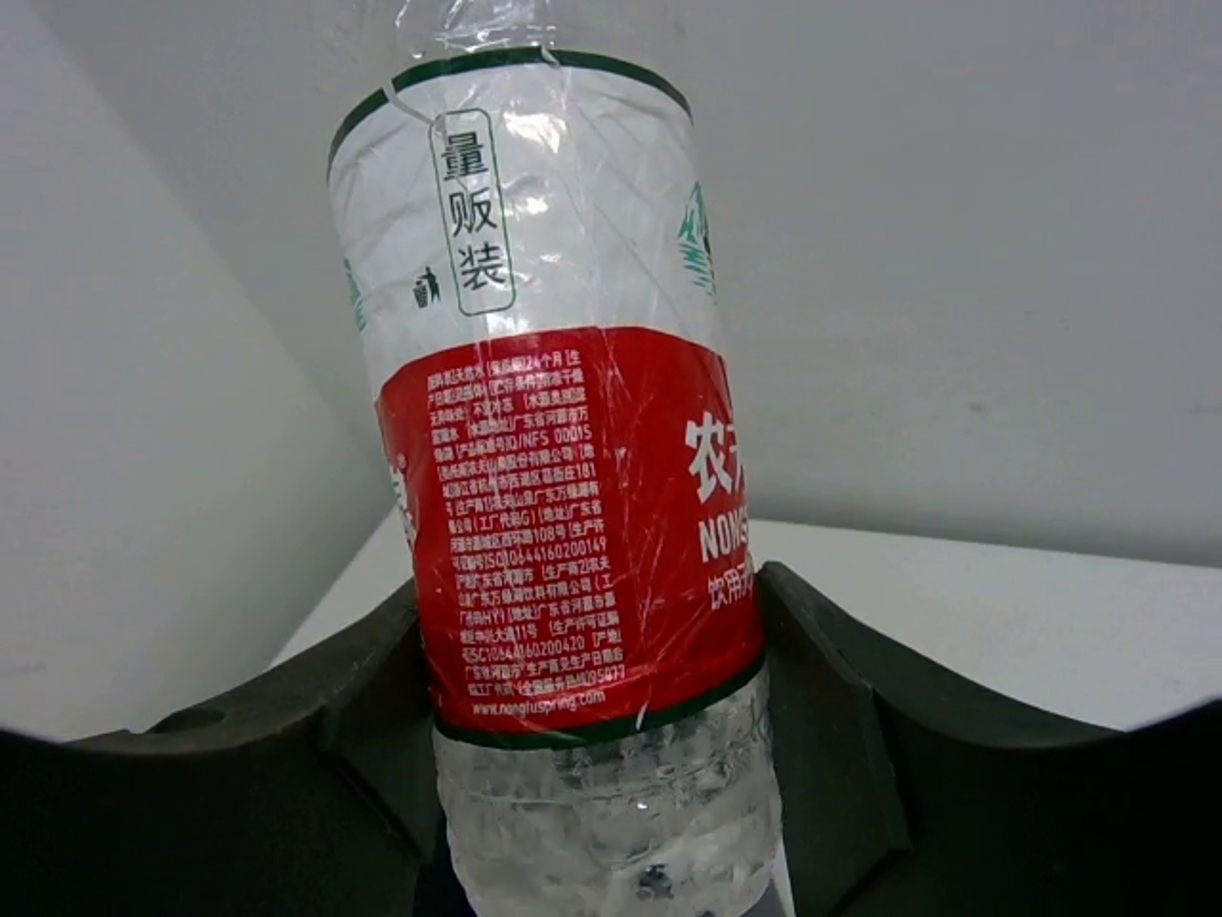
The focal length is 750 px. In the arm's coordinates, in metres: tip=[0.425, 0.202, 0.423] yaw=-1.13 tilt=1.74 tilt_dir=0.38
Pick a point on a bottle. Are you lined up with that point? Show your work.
Bottle: pixel (520, 195)
Where the gripper would land if lowered vertically: (610, 577)
Gap right in the picture: about 0.013 m, ignoring height (the point only appears left of the landing spot because of the viewpoint)
Gap up in the picture: about 0.002 m
Picture right, in the arm's axes = (cos(yaw), sin(yaw)) = (cos(-1.13), sin(-1.13)) = (0.427, -0.904)
Picture up, in the arm's axes = (-sin(yaw), cos(yaw)) = (0.904, 0.427)
Move = gap right * picture right + gap up * picture up = 0.013 * (0.427, -0.904) + 0.002 * (0.904, 0.427) = (0.007, -0.011) m
New position = tip + move = (0.425, 0.202) + (0.007, -0.011) = (0.432, 0.191) m
Distance to move = sqrt(0.007^2 + (-0.011)^2) = 0.013 m
Lined up (within 0.02 m)? 0.013 < 0.02, so yes
